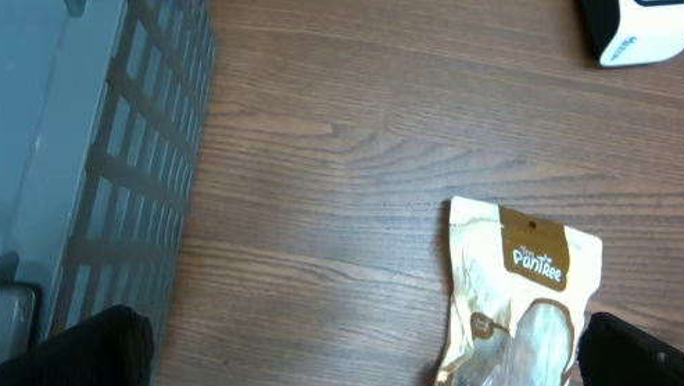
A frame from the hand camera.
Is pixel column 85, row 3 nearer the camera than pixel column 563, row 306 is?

Yes

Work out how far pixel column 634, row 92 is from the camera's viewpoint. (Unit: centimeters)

43.6 cm

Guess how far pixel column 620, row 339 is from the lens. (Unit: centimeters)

8.1 cm

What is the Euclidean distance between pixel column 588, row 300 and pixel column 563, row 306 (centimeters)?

4.3 cm

